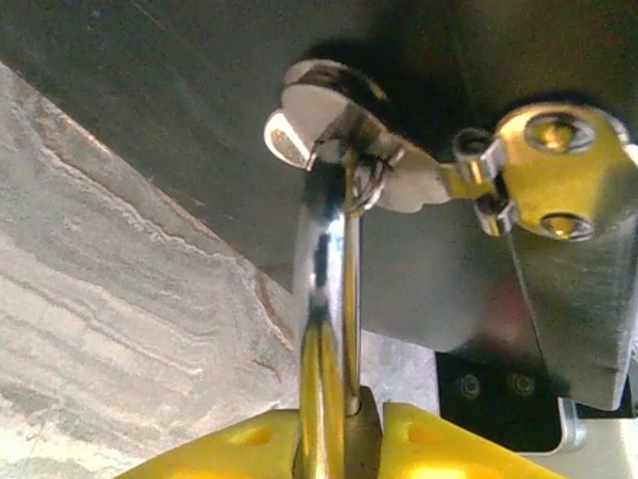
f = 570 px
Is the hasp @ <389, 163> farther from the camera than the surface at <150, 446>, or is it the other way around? the surface at <150, 446>
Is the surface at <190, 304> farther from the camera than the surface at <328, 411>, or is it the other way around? the surface at <190, 304>
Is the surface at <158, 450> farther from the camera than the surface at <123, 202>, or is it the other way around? the surface at <158, 450>
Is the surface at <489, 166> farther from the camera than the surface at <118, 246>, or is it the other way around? the surface at <118, 246>
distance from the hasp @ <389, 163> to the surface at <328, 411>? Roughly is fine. 1 inch
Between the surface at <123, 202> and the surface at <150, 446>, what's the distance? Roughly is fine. 2 inches
